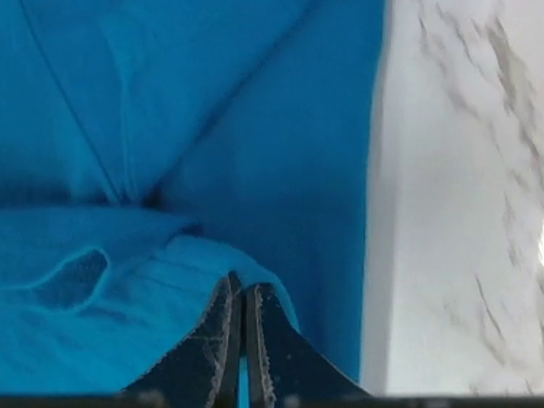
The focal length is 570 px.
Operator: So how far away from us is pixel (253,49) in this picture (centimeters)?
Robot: around 18.1 cm
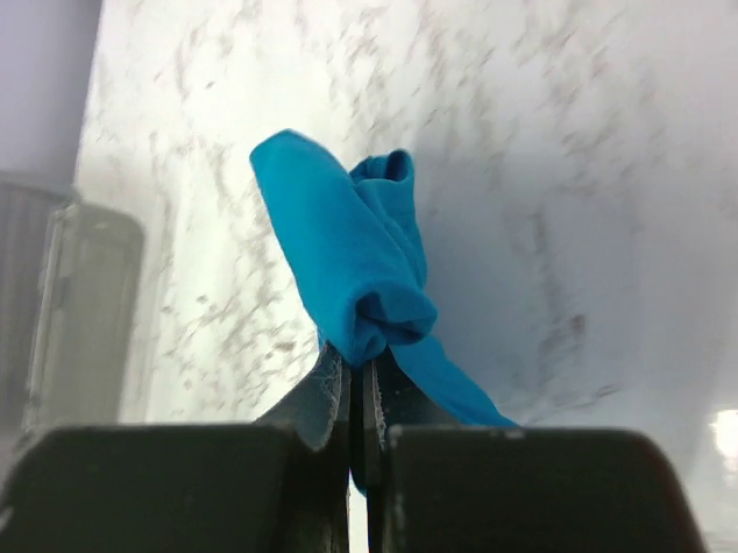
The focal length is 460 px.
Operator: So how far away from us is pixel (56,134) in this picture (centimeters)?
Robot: around 67.2 cm
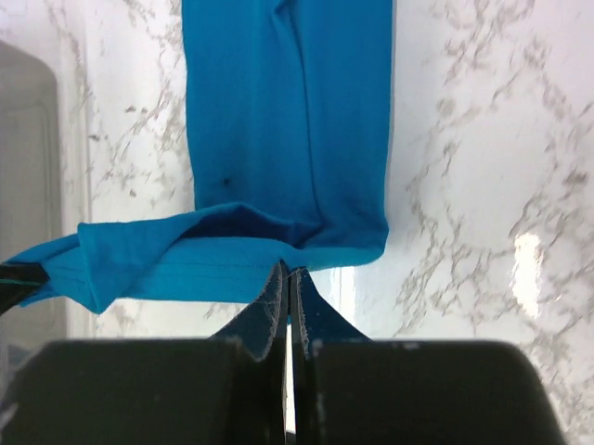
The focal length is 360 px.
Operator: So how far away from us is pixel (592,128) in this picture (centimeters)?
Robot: around 22.7 cm
